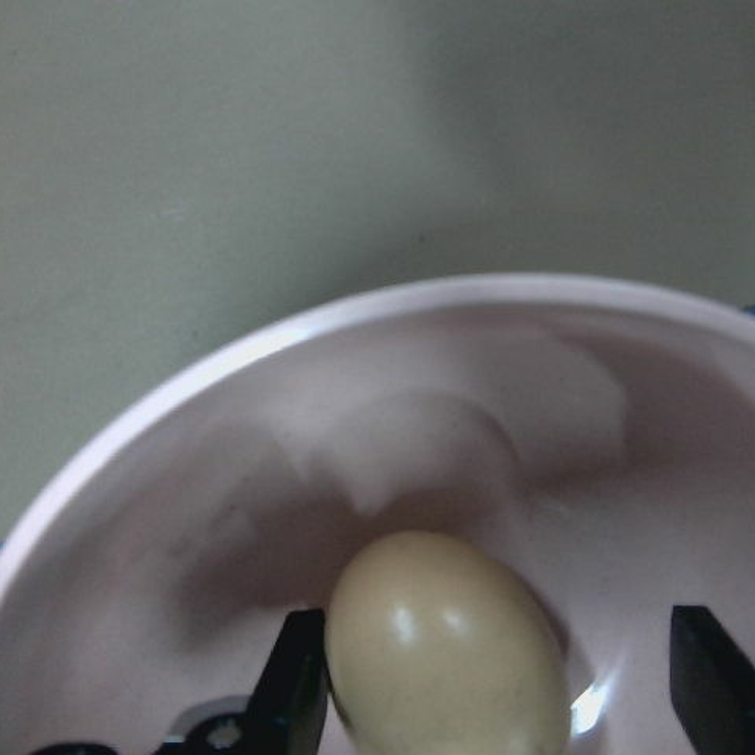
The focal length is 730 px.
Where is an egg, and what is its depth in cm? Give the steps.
Pixel: (442, 653)
Endpoints: (326, 643), (556, 643)
Size in pixels = 556 - 326 = 230 px
Physical size ~ 4.4 cm
Distance from the camera = focal length * physical size / size in pixels = 730 * 4.4 / 230 = 14.0 cm
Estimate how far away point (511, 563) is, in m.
0.156
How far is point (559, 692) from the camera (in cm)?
13.2
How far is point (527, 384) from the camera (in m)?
0.149
